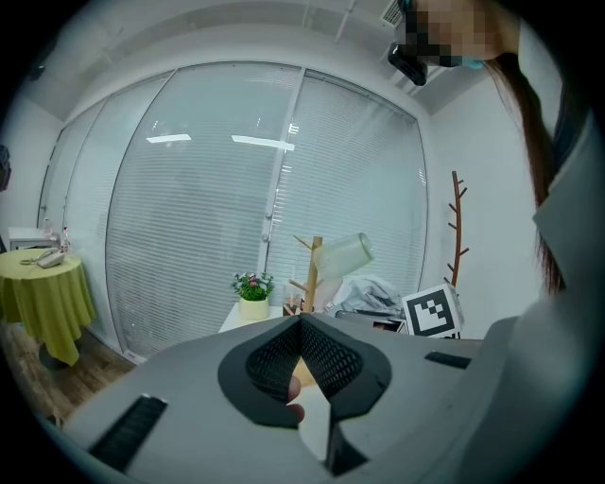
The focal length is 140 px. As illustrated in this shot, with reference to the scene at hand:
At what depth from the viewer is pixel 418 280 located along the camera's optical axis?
867mm

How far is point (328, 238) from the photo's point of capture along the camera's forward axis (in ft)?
2.38

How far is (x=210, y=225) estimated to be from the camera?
1.963 ft

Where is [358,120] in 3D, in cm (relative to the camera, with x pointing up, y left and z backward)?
(82.1, -37.9, -75.7)

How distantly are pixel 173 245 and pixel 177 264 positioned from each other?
9.5cm

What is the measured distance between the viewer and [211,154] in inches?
23.13

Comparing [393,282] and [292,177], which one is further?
[393,282]

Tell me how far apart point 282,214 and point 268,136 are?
0.43m

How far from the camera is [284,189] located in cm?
67.4

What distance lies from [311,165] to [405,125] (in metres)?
1.02

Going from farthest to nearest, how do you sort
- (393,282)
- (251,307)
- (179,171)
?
1. (393,282)
2. (179,171)
3. (251,307)

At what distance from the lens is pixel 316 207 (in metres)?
0.71

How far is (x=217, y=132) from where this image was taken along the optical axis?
0.59m

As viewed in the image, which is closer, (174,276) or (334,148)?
(174,276)

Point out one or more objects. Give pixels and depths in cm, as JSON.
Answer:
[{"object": "tree", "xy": [311, 275], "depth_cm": 31.1}]

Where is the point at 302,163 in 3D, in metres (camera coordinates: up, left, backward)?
(0.410, -0.002, -0.690)

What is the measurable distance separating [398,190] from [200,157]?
3.886ft

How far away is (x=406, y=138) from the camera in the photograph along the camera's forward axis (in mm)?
847
